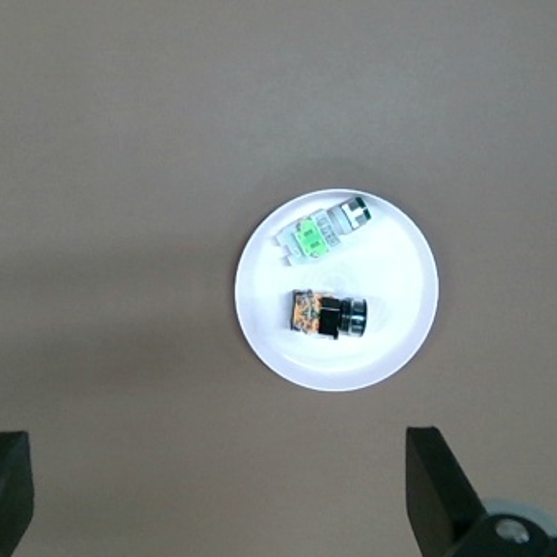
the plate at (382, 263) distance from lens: 58.7 centimeters
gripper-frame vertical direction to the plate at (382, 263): down
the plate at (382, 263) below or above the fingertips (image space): above
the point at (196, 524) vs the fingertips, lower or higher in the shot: lower
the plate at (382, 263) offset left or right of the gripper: 12.7 centimeters to the right
